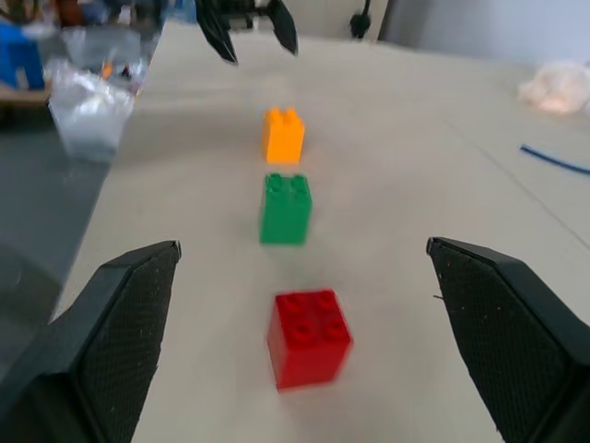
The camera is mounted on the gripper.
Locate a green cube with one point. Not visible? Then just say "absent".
x=285, y=209
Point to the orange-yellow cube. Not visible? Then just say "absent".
x=283, y=135
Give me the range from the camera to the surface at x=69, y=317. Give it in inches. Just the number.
2.4
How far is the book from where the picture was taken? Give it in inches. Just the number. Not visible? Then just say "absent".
absent
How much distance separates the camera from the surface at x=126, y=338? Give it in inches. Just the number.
2.7
